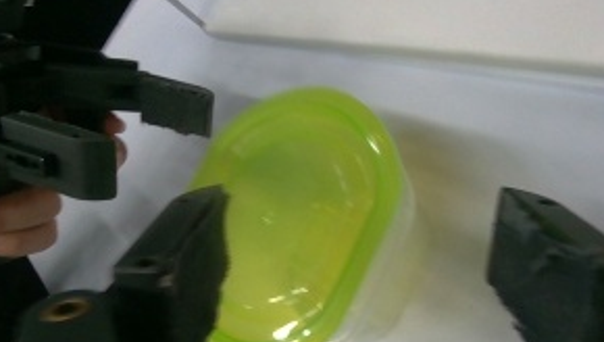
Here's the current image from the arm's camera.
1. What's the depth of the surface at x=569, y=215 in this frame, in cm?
8.3 centimetres
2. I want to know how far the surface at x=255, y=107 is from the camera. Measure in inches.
7.5 inches
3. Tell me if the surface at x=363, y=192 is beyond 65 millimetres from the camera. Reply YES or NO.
YES
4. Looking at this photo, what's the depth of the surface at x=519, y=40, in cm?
18.5 centimetres
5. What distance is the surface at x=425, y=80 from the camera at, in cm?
22.4 centimetres
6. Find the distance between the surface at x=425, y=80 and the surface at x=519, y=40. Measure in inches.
1.9 inches
